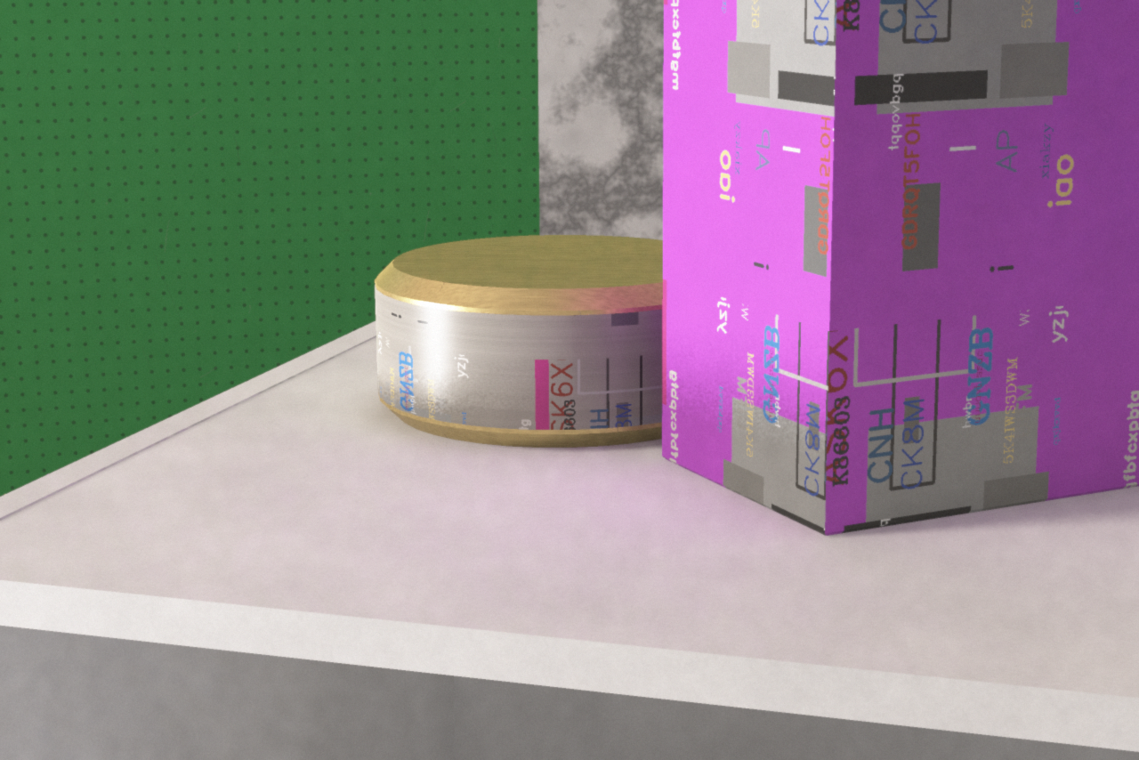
The distance from the camera to the can @ (525, 340) is 432 mm.
Of the pair the spot at pixel (892, 673) and the spot at pixel (217, 396), the one farther out is the spot at pixel (217, 396).
The depth of the spot at pixel (356, 469) is 424 mm.
Of the spot at pixel (868, 10) and the spot at pixel (97, 482), the one farther from the camera is the spot at pixel (97, 482).
As far as I can tell, the spot at pixel (47, 610) is 352 mm from the camera.
